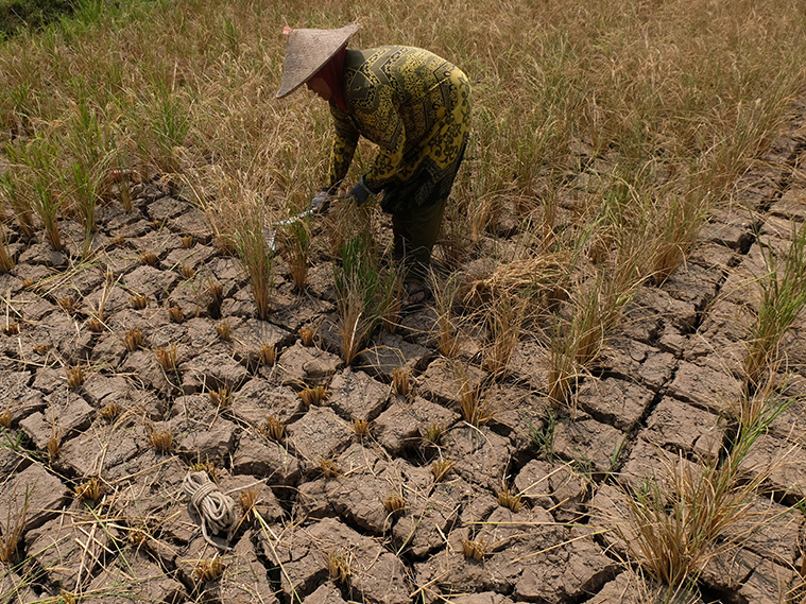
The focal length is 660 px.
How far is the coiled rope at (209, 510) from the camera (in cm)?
218.2
